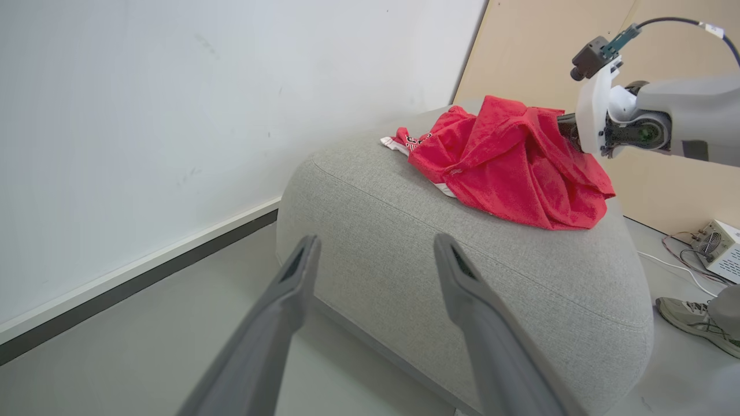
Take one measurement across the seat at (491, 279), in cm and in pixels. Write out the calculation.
Physical span ≈ 52.0 cm
Edges: (290, 178), (648, 359)
Span in pixels = √((648 − 290)² + (359 − 178)²) = 401 px
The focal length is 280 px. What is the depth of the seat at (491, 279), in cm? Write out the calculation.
Distance = focal length × physical span ÷ span in pixels = 280 × 52.0 ÷ 401 = 36.3 cm
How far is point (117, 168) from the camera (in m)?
0.416
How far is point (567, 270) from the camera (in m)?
0.331
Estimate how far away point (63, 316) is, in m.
0.430
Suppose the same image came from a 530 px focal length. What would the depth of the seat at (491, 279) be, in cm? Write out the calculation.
Distance = focal length × physical span ÷ span in pixels = 530 × 52.0 ÷ 401 = 68.7 cm
